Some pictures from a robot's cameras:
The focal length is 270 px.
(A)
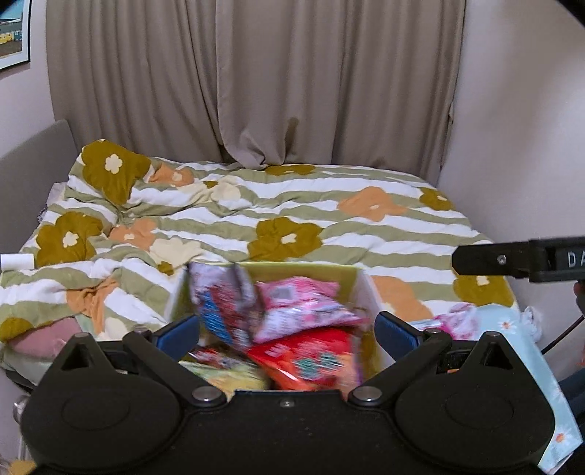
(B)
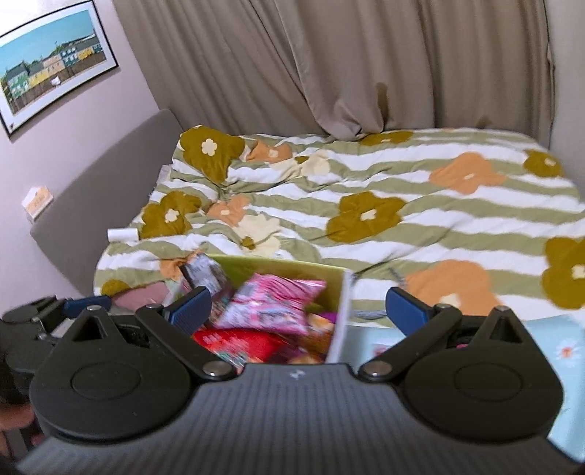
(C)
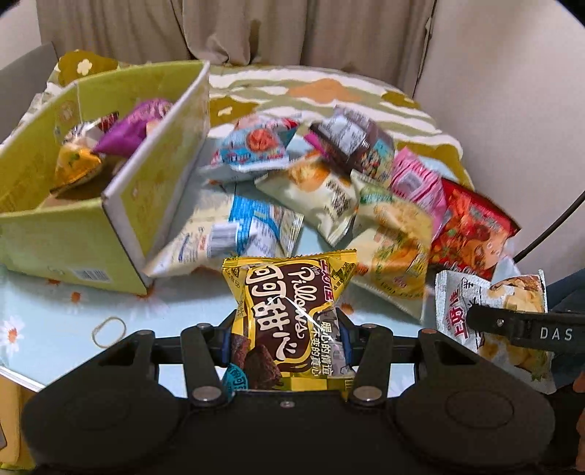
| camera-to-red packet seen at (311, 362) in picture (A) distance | 0.233 m |
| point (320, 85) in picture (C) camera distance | 0.929 m |
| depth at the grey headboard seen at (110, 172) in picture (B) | 1.061 m |
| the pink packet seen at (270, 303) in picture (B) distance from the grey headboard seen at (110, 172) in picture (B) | 1.201 m |
